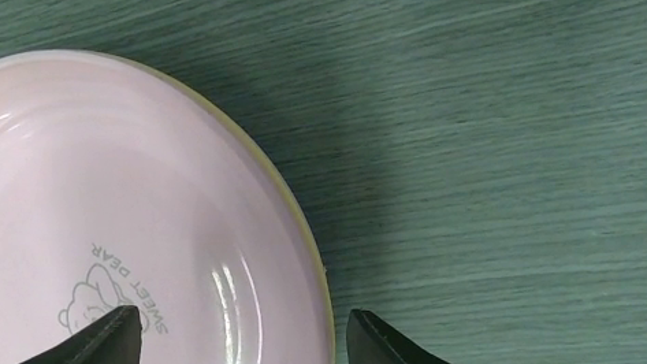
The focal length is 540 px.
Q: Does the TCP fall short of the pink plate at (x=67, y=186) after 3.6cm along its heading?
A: Yes.
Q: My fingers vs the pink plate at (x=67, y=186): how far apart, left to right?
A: My estimate is 6.9cm to the left.
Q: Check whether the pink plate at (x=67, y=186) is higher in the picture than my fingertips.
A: Yes.
